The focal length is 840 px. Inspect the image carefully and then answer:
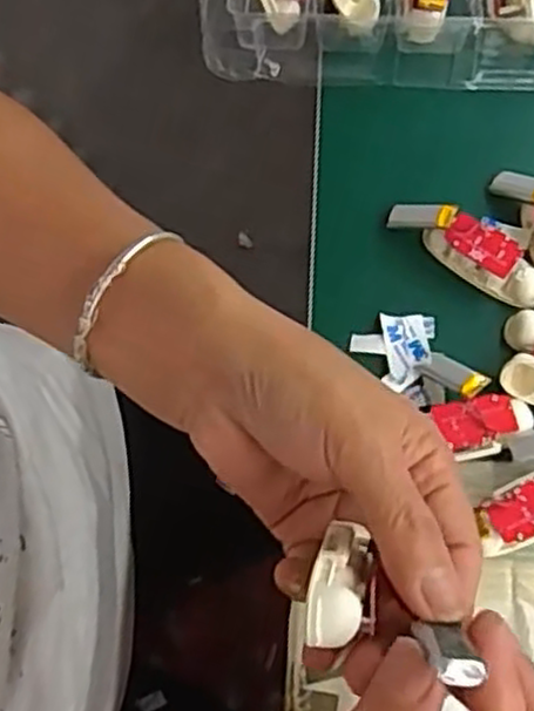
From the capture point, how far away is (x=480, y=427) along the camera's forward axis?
14.73 inches

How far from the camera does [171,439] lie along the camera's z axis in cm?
59.9

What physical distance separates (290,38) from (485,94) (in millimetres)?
110

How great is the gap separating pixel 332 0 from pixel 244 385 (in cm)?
26.7

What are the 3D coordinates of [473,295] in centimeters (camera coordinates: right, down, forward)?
(10.3, -3.0, 41.6)

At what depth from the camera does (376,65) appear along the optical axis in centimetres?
45.6

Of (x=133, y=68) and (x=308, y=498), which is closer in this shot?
(x=308, y=498)

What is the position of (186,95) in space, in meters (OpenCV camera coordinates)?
(-0.140, -0.452, 1.442)

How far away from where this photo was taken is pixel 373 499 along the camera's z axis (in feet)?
0.84

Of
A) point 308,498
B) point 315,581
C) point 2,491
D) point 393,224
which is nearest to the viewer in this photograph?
point 315,581

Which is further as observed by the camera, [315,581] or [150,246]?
[150,246]

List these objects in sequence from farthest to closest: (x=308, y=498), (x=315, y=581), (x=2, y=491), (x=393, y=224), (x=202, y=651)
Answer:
(x=202, y=651)
(x=393, y=224)
(x=2, y=491)
(x=308, y=498)
(x=315, y=581)

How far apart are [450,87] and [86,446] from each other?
0.29 m

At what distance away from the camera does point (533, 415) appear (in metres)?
0.39

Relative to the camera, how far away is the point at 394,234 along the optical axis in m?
0.43

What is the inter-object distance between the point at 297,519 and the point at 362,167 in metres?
0.21

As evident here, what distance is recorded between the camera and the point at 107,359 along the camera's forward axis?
0.32m

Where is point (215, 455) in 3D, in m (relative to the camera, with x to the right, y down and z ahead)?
(-0.019, 0.036, 0.306)

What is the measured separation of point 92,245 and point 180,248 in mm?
35

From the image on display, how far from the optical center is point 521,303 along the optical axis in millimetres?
406

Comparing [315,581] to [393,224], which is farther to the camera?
[393,224]

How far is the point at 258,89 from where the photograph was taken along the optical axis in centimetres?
140.7

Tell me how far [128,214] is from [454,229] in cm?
16.0
